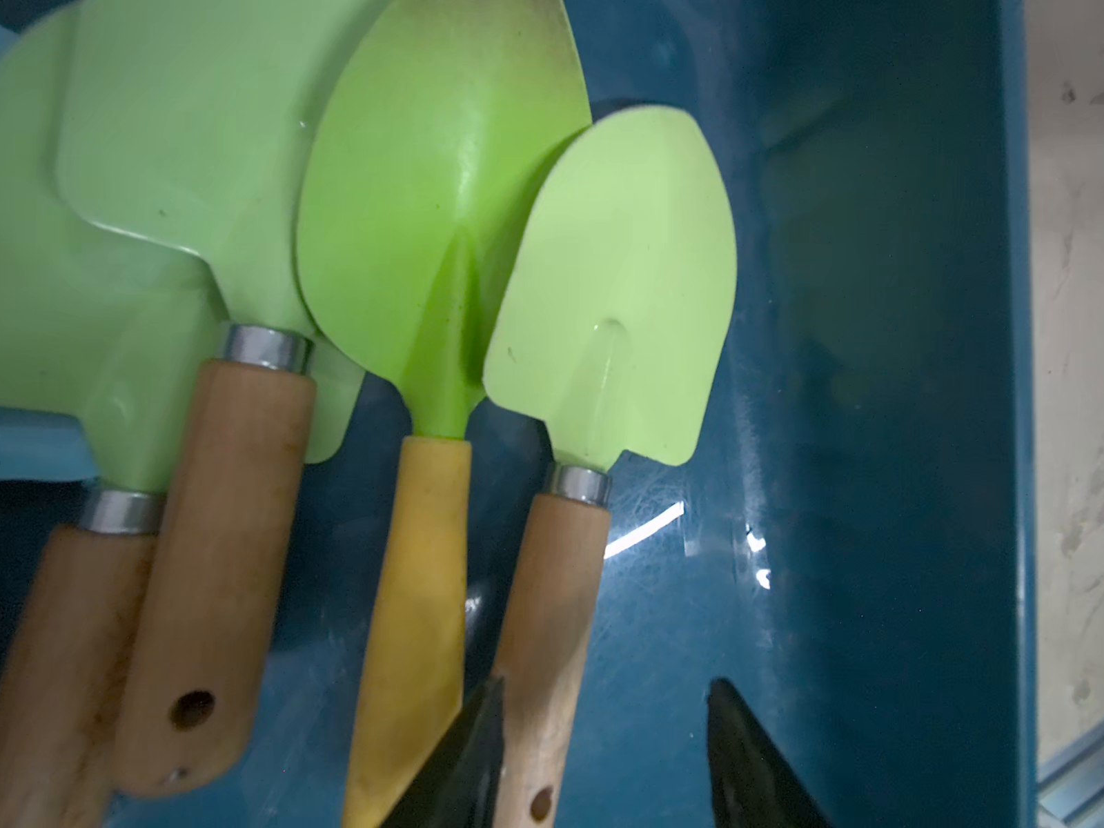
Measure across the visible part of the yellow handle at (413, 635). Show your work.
Physical span ~ 2.1 cm
Edges: (370, 630), (463, 642)
Apparent span = sqrt((463 - 370)**2 + (642 - 630)**2) = 94 px
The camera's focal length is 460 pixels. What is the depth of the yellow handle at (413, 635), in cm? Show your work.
Depth = focal length * physical span / apparent span = 460 * 2.1 / 94 = 10.3 cm
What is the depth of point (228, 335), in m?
0.096
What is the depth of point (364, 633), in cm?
13.0
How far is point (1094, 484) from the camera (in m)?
0.223
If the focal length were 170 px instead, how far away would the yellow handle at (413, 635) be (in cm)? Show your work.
Depth = focal length * physical span / apparent span = 170 * 2.1 / 94 = 3.8 cm
